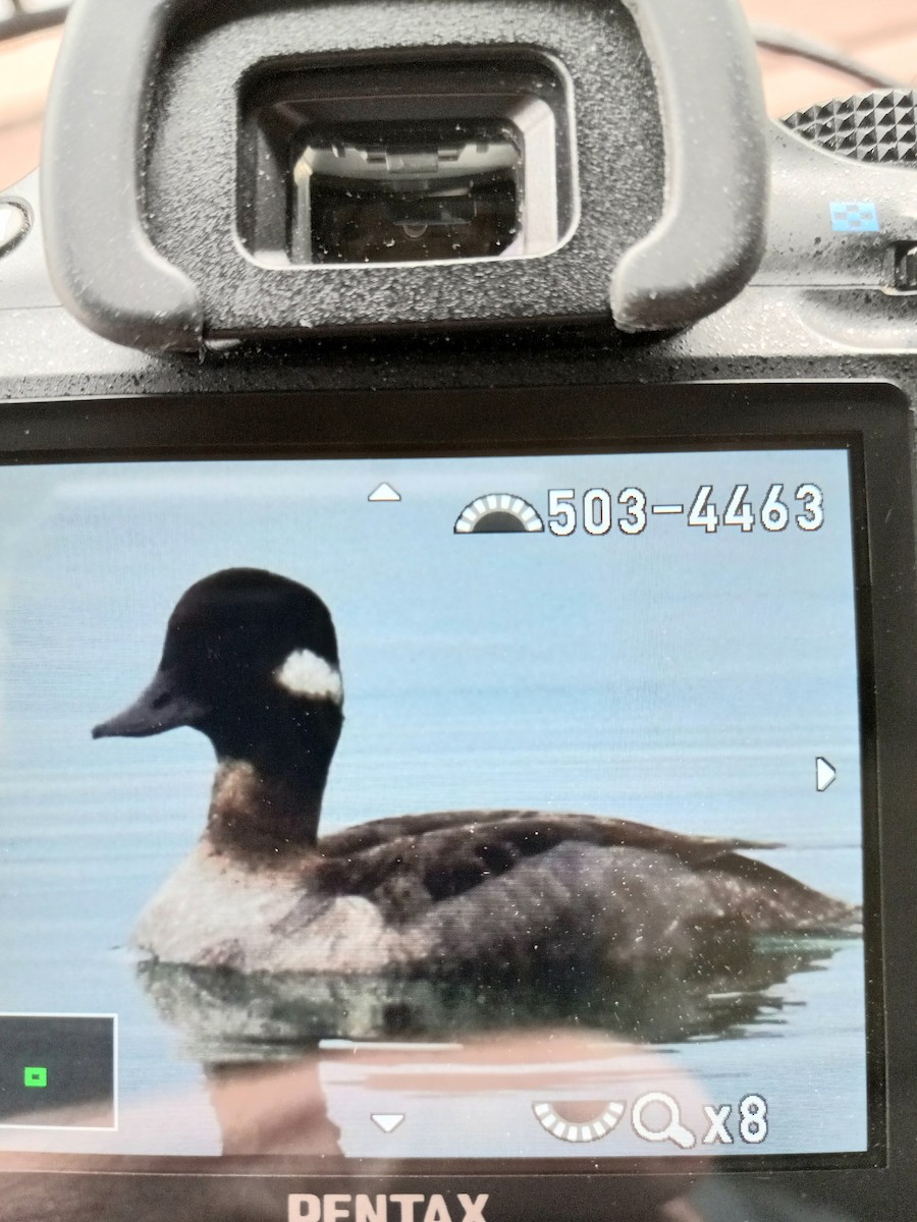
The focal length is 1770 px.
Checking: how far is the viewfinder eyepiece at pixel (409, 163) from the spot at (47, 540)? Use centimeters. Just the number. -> 3.3
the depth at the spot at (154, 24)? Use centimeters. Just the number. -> 10.5
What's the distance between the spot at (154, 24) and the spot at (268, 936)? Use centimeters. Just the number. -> 5.6
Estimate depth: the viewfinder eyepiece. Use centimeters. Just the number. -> 11.3
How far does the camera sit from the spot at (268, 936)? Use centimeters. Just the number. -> 11.0
